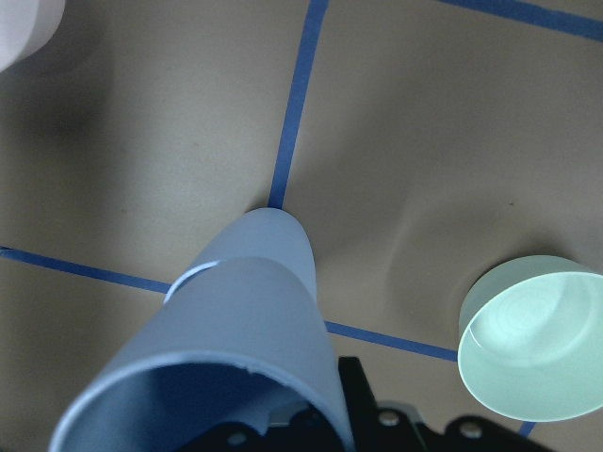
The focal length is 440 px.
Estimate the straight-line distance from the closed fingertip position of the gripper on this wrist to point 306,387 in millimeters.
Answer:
52

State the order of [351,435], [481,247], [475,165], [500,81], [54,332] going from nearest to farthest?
[351,435], [500,81], [475,165], [481,247], [54,332]

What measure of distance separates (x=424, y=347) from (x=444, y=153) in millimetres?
151

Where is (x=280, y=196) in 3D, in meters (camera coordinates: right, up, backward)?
(-0.015, 0.021, -0.295)

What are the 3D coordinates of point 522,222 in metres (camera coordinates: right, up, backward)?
(0.145, 0.003, -0.289)

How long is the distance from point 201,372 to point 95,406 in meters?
0.052

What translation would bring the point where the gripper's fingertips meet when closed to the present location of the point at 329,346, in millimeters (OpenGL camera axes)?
(-3, 15, 2)

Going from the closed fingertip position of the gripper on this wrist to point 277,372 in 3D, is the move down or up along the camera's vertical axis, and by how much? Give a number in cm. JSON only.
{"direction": "up", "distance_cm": 2.0}

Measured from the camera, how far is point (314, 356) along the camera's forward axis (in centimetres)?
13.2

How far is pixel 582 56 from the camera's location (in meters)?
0.246

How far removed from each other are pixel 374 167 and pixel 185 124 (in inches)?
4.89

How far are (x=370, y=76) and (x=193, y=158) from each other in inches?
4.88

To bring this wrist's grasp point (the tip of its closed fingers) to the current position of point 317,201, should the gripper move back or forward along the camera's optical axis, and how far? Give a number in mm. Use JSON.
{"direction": "forward", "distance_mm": 134}

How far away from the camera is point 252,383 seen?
0.621ft

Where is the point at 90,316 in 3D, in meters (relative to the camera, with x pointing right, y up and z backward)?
(-0.167, -0.071, -0.345)

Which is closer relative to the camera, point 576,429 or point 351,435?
point 351,435

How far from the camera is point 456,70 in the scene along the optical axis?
0.254 meters

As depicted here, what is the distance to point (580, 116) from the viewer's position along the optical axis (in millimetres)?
259

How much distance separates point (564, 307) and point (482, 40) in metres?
0.194

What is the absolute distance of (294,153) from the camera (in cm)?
28.2

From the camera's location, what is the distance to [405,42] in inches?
9.87

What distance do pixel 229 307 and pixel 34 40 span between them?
20.2cm

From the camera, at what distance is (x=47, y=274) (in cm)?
33.2

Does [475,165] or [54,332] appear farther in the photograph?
[54,332]

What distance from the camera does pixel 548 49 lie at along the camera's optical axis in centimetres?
24.6

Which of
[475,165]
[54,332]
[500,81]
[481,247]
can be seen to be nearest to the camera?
[500,81]

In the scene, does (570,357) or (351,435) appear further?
(570,357)
